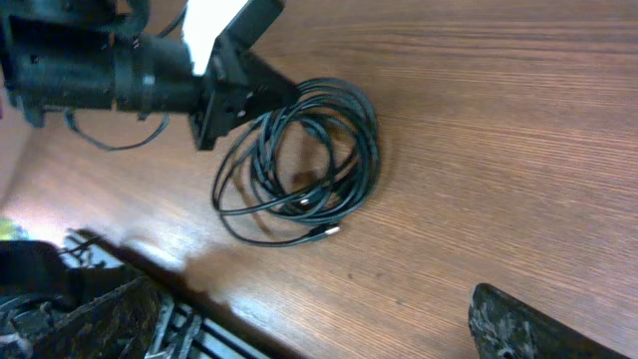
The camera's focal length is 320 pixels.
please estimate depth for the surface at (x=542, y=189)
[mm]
249 millimeters.
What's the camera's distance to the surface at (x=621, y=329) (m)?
Estimated at 0.210 meters.
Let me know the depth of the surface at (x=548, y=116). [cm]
The camera is 25.8 centimeters from the surface at (x=548, y=116).
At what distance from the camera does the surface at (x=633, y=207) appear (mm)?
221 millimeters, roughly.
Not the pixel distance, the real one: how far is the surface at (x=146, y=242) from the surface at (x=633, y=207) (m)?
Roughly 0.523 meters.
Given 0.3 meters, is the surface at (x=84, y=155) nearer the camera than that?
no
